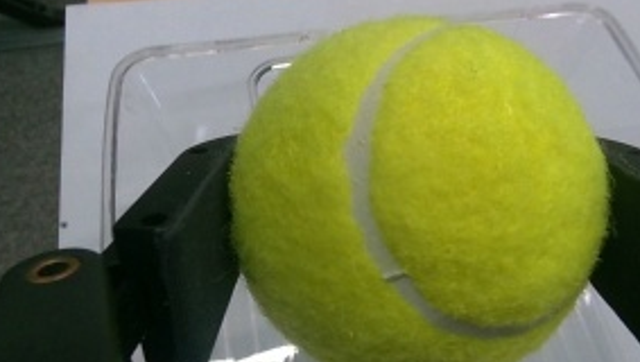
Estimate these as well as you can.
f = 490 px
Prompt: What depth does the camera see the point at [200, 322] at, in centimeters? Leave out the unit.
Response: 8.4

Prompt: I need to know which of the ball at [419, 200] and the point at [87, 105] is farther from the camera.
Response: point at [87, 105]

